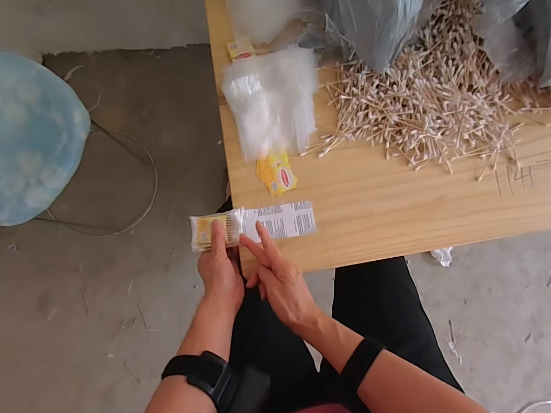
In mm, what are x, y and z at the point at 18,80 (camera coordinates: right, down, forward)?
(-446, -218, 508)

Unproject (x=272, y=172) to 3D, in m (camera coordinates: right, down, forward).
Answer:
(-0.005, -0.054, 0.469)

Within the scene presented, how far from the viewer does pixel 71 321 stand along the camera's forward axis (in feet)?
2.741

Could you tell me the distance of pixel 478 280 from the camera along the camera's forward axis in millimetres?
989

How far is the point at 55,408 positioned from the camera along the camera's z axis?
80.5 centimetres

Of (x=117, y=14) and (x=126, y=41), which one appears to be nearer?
(x=117, y=14)

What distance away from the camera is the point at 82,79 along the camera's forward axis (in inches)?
35.77

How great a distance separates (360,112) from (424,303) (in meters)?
0.775

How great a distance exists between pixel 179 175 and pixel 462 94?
0.757m

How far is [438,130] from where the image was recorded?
1.581 feet

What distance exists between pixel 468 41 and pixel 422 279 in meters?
0.735

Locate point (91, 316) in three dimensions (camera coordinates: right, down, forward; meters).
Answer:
(-0.536, 0.319, 0.851)

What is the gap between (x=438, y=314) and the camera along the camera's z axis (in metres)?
0.969

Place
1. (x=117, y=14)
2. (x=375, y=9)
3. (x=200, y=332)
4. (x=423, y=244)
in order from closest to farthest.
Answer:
(x=200, y=332) → (x=375, y=9) → (x=423, y=244) → (x=117, y=14)

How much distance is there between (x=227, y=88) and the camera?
44.2 cm

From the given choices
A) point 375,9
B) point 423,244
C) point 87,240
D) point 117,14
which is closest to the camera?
point 375,9

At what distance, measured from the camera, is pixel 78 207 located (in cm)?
88.3

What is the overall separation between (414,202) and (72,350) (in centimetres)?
97.1

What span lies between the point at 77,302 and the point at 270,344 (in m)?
0.703

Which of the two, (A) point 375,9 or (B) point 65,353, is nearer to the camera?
(A) point 375,9

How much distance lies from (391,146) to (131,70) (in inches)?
33.60

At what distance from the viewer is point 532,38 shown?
471mm

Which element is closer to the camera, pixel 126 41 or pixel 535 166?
pixel 535 166
